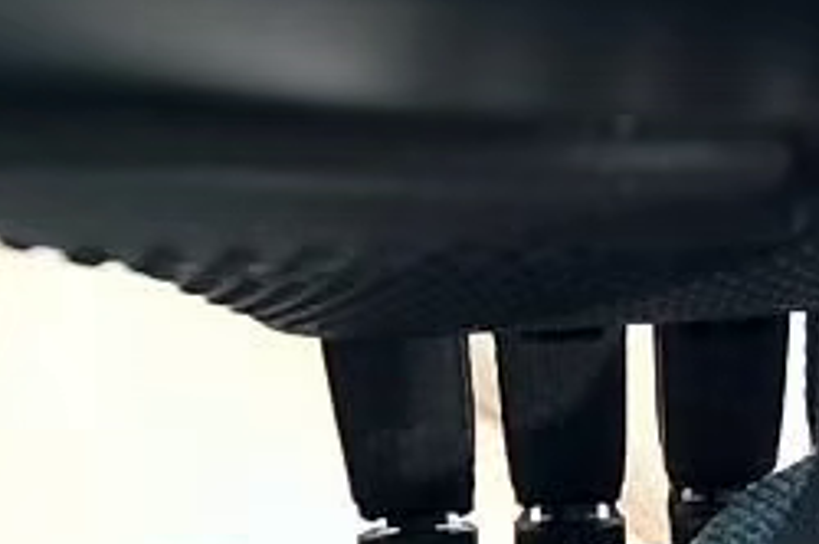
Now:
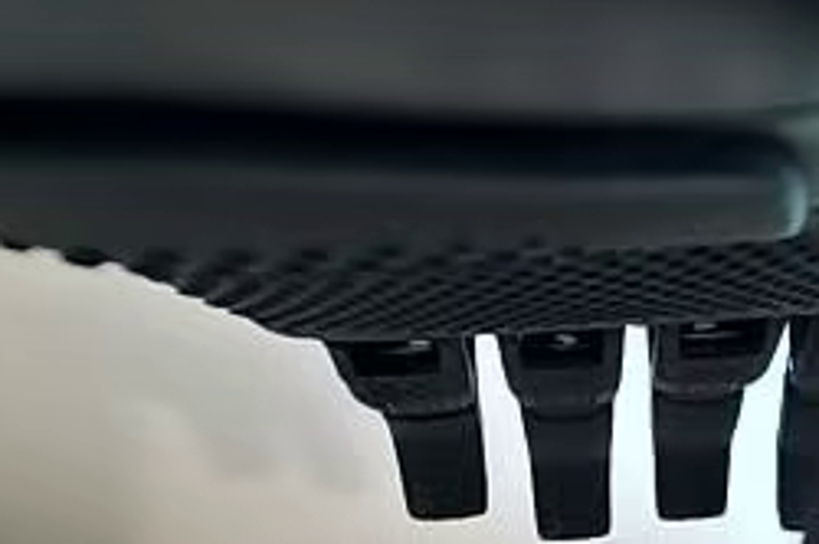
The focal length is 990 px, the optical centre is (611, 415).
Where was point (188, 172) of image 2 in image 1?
on the gripper
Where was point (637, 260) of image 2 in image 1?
on the gripper
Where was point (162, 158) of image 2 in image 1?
on the gripper
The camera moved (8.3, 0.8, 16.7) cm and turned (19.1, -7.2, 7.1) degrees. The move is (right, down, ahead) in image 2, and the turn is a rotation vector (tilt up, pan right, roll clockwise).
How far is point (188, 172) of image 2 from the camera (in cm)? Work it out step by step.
In image 1: it moves with the camera, so can't triangulate
Estimated depth: about 6.2 cm
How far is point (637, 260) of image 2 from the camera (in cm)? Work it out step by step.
In image 1: it moves with the camera, so can't triangulate
Estimated depth: about 7.5 cm
